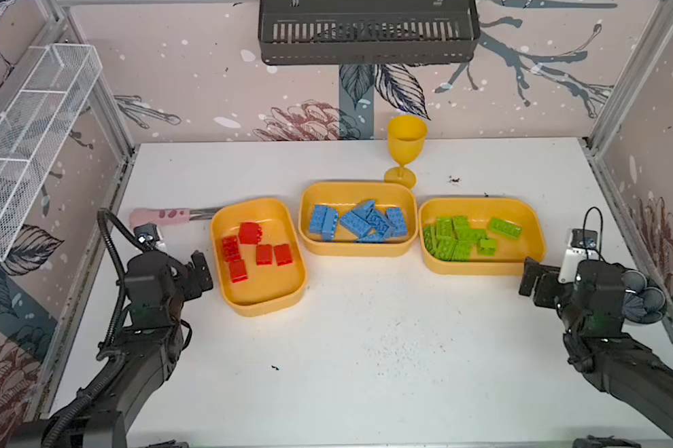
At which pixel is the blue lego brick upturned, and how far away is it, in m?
(323, 218), 1.068 m
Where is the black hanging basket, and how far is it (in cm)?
(441, 26), 97.9 cm
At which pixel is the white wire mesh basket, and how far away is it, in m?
(34, 113), 0.872 m
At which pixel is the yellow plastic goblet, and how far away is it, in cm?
(407, 136), 106.2 cm
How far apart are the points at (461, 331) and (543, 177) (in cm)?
47.1
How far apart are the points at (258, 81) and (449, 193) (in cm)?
51.9
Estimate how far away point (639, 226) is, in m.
1.123
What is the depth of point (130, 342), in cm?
63.2
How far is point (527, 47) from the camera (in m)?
1.105
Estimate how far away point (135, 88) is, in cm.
116.8
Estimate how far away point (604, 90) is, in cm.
118.4
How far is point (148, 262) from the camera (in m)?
0.703
